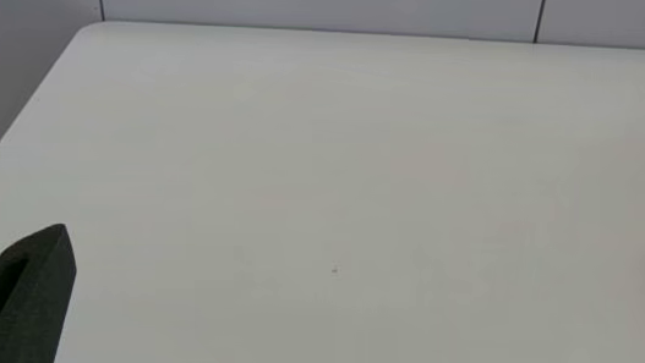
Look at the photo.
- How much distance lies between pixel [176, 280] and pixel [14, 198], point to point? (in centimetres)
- approximately 12.9 cm
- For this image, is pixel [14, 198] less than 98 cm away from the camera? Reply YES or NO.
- YES
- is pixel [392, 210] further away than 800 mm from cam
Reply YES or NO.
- NO
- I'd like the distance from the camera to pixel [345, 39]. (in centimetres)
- approximately 71.5 cm
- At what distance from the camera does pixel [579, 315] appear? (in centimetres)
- approximately 42.9 cm
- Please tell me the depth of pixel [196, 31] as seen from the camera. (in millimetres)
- approximately 710 mm
